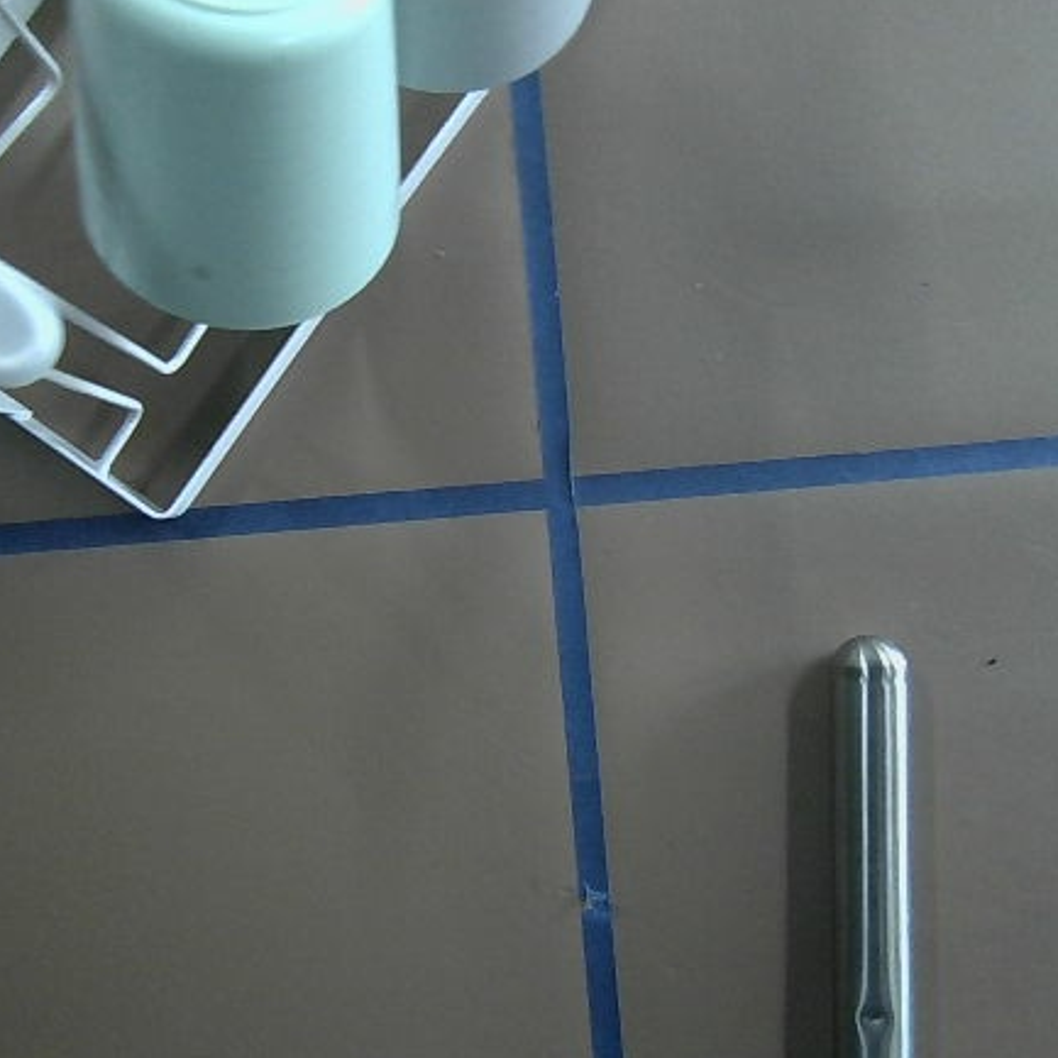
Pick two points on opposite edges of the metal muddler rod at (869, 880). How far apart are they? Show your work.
True size ≈ 2.2 cm
Opposite edges: (839, 881), (909, 880)
Size in the image = sqrt((909 - 839)^2 + (881 - 880)^2) = 70 px
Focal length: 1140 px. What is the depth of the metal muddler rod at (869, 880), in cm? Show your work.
Distance from the camera = focal length * true size / size in the image = 1140 * 2.2 / 70 = 35.8 cm
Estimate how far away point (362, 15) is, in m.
0.212
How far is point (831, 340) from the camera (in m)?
0.365
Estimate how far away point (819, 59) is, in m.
0.360
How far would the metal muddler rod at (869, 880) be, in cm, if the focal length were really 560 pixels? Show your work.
Distance from the camera = focal length * true size / size in the image = 560 * 2.2 / 70 = 17.6 cm
